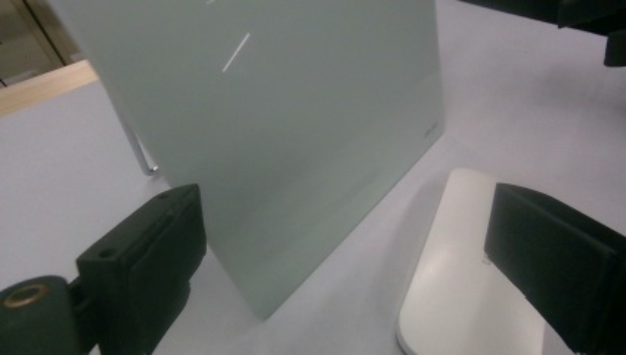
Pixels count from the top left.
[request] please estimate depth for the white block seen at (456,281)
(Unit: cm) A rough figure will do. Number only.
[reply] 19
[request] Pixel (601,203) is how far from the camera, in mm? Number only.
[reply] 229
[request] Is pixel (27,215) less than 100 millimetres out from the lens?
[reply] No.
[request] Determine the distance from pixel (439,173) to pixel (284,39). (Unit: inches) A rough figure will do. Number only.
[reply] 6
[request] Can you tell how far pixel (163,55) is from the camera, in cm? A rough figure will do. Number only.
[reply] 11
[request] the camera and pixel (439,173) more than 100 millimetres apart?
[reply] Yes.
